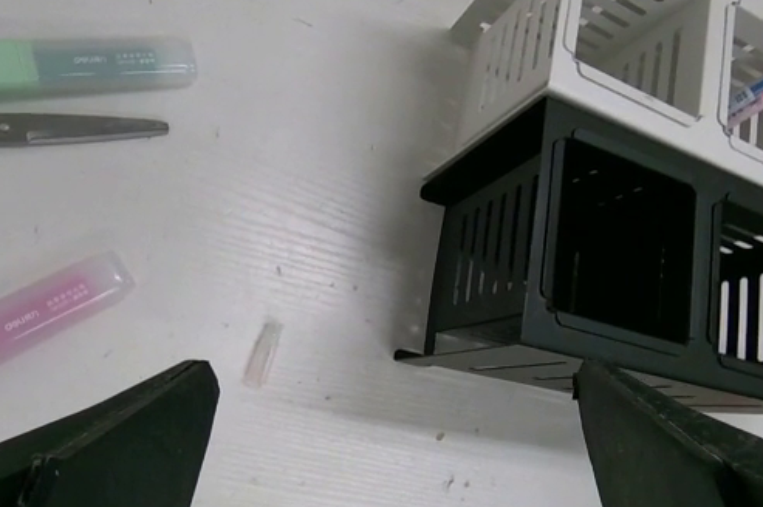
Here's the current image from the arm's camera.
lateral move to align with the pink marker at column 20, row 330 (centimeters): left: 16.7
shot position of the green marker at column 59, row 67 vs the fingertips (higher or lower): higher
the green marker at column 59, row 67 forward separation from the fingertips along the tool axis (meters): 0.183
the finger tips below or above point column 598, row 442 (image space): above
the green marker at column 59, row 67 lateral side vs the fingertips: left
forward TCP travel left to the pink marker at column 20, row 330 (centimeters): 7.6
